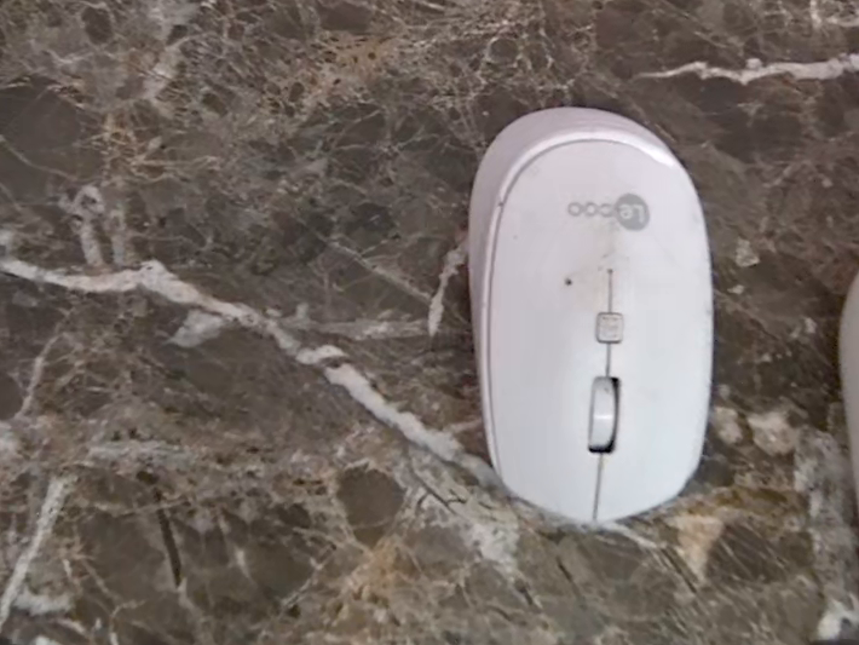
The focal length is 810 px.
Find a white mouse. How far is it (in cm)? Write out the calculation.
Location: (583, 209)
Edges: (472, 315), (712, 315)
Apparent size = 712 - 472 = 240 px
Real size ≈ 5.8 cm
Depth = focal length · real size / apparent size = 810 · 5.8 / 240 = 19.6 cm
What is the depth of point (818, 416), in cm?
21.8
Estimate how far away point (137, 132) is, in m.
0.219
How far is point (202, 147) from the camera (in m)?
0.220
